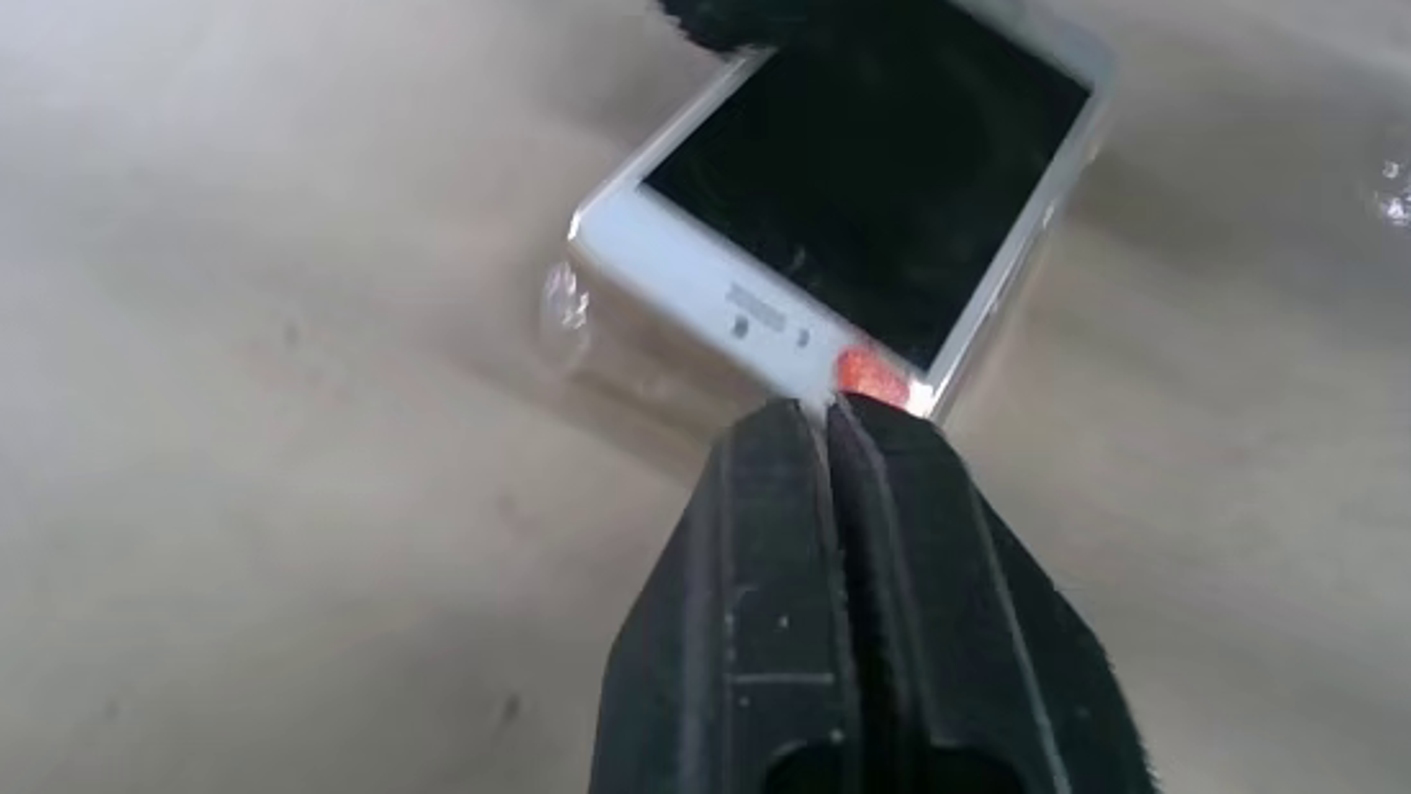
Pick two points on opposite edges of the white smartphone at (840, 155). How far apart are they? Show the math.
Real span: about 5.6 cm
Edges: (719, 78), (1019, 268)
Span in the image = sqrt((1019 - 719)^2 + (268 - 78)^2) = 355 px
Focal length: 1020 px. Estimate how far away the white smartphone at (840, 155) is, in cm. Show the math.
Depth = focal length * real span / span in the image = 1020 * 5.6 / 355 = 16.1 cm
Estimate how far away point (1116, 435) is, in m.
0.15
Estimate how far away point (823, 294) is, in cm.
14.4
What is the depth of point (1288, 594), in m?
0.13
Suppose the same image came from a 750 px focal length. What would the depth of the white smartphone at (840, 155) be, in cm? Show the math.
Depth = focal length * real span / span in the image = 750 * 5.6 / 355 = 11.8 cm
